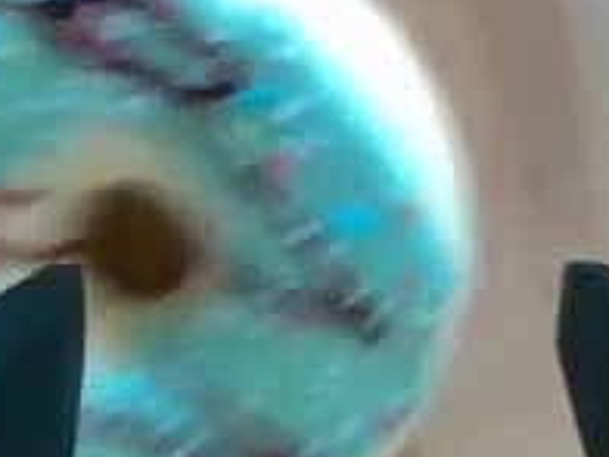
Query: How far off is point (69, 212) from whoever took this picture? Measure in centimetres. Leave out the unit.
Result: 12.6
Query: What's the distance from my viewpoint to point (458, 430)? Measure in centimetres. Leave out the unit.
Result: 14.8
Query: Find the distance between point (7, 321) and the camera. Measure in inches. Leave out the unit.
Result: 3.5
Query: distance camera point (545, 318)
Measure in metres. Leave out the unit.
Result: 0.141
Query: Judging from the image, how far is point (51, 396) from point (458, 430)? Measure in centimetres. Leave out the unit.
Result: 7.4
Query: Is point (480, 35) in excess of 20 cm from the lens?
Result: no
